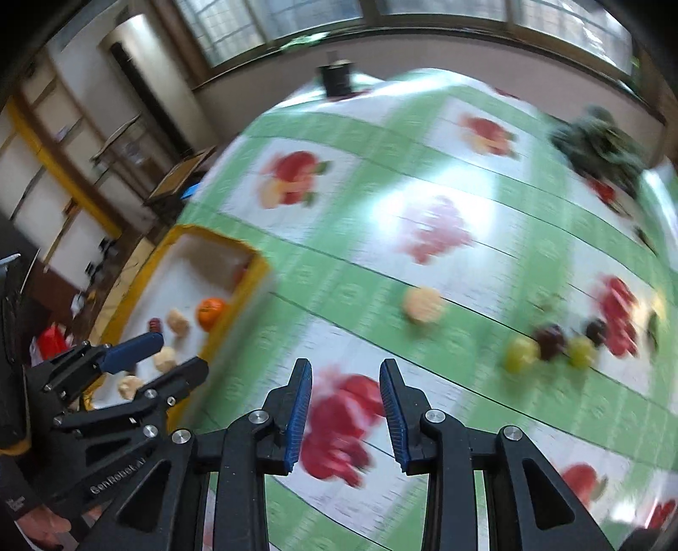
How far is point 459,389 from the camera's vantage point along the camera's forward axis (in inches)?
6.61

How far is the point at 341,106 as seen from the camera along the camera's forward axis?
29.8cm

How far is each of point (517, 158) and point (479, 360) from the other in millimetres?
281

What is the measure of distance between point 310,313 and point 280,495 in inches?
6.25

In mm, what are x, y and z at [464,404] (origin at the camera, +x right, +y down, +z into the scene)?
(88, 75, 162)

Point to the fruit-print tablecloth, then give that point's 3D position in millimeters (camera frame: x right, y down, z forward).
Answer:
(360, 271), at (18, -26, 234)

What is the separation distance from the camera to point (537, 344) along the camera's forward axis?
0.496 feet

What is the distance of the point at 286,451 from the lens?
68 millimetres

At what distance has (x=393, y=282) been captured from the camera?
0.723 ft

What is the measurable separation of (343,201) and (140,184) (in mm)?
1708

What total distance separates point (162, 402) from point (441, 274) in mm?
221

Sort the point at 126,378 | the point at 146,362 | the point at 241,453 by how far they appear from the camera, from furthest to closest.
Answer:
the point at 146,362 > the point at 126,378 > the point at 241,453

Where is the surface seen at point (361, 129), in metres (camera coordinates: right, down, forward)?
(0.027, -0.223, 0.288)

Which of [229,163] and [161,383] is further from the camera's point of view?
[229,163]

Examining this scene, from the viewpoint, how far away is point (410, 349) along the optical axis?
0.19 meters

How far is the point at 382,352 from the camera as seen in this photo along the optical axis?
0.645 feet

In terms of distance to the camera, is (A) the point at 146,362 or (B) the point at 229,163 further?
(B) the point at 229,163

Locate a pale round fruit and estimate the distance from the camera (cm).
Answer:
[422,304], 19.0 cm

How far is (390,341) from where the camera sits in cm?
19.8
